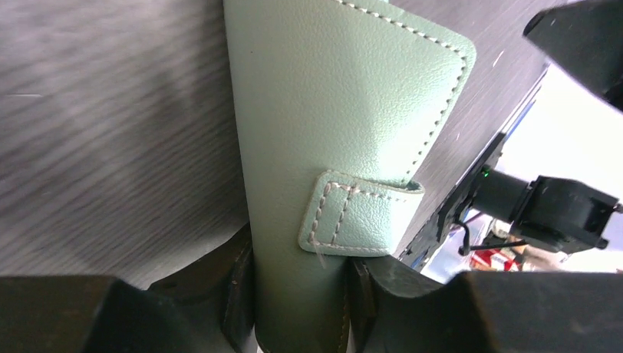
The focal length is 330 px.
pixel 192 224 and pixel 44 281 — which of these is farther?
pixel 192 224

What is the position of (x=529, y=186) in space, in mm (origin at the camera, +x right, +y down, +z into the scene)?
(291, 13, 442)

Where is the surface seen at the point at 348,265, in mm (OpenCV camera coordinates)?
(11, 27, 101)

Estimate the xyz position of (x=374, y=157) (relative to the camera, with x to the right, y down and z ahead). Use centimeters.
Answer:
(1.6, -0.5, 8.5)

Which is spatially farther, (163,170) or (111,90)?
(163,170)

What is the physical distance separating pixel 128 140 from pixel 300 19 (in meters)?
0.058

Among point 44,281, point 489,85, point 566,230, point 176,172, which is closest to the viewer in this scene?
point 44,281

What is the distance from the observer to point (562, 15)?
16.1 centimetres

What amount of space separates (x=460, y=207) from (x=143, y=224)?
43.9 cm

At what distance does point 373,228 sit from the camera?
3.56 inches

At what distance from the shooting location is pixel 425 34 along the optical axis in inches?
3.08

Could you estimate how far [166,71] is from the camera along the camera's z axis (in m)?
0.093

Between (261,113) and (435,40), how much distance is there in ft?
0.150

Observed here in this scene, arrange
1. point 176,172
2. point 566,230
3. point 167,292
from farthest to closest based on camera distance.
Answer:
point 566,230, point 176,172, point 167,292

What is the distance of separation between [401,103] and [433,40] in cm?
1.7

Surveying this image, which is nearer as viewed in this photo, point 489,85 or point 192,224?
point 192,224

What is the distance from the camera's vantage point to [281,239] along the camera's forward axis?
0.093m

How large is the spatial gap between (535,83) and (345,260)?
0.653 metres

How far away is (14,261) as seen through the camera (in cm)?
8.3

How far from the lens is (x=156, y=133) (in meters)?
0.098

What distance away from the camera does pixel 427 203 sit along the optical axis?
0.360 metres

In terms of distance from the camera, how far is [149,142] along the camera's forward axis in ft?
0.321

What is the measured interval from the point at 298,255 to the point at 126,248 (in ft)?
0.189
